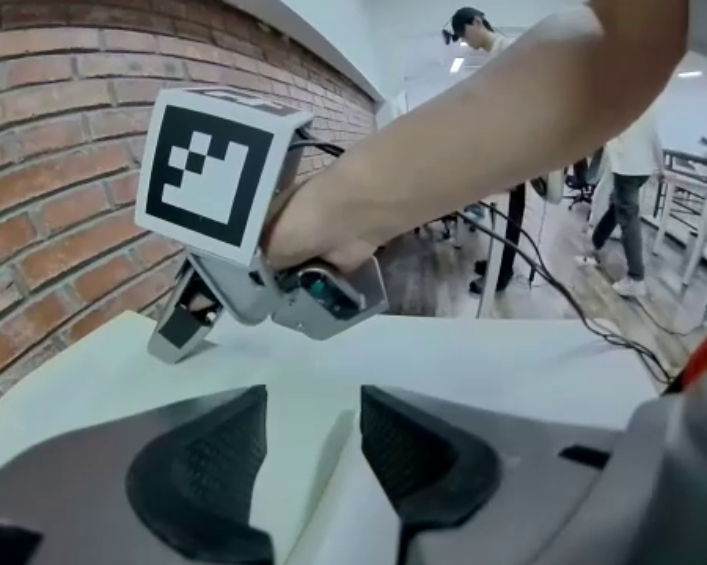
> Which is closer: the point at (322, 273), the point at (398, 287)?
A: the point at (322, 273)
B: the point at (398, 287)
A
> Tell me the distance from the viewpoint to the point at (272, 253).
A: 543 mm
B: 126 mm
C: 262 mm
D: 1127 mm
B
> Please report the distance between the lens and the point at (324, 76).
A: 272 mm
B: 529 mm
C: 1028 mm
C
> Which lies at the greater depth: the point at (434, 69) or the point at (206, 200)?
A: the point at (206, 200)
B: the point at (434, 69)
B
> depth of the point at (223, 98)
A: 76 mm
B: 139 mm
A
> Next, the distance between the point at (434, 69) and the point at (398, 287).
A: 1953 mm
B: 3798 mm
B
